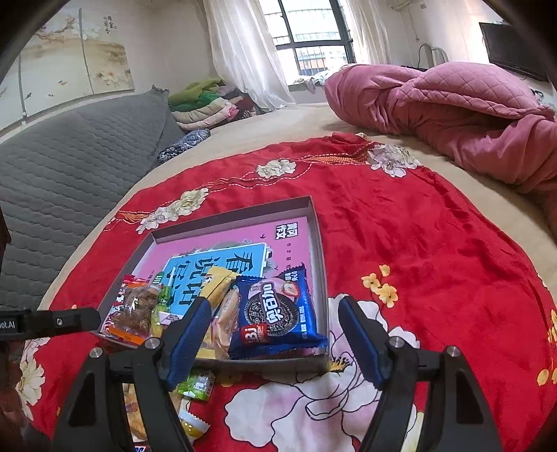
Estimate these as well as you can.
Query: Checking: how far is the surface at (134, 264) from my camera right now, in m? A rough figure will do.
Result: 0.31 m
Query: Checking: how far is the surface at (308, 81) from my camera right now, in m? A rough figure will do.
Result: 2.15 m
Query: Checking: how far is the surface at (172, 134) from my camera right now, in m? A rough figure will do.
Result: 1.37 m
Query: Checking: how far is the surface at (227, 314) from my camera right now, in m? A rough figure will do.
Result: 0.17 m
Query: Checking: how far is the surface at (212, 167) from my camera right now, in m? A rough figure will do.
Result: 0.60 m
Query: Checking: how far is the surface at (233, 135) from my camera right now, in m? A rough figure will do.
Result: 1.03 m
